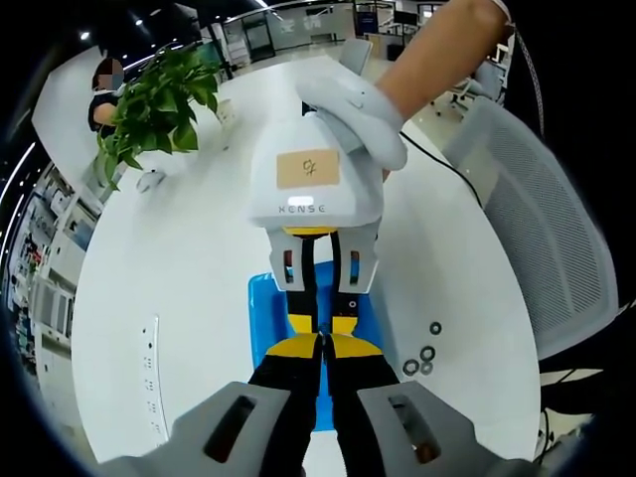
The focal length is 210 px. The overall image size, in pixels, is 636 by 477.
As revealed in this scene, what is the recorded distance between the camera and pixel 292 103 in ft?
1.87

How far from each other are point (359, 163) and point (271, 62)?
18.192ft

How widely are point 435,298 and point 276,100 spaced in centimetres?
74.5

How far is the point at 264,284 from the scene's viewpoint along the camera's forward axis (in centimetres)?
22.1

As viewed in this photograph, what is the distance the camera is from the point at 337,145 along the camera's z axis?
0.270ft

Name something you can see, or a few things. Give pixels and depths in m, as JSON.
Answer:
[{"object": "tan label", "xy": [309, 169], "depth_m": 0.082}]

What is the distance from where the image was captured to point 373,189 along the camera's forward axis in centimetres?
9.6

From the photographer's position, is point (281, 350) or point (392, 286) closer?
point (281, 350)

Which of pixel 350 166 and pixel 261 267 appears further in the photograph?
pixel 261 267

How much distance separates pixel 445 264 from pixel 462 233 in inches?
2.57

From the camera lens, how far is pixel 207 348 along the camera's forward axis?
0.23 metres

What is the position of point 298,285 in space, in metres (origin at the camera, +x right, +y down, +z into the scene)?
(-0.019, 0.037, 0.165)

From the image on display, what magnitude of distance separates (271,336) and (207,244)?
0.20 metres

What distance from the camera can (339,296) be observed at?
16.3 cm

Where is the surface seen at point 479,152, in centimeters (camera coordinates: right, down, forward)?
(30.1, -16.7, 29.4)

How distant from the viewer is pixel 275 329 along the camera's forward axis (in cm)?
22.7

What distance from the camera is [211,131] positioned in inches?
22.39

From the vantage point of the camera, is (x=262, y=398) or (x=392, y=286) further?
(x=392, y=286)
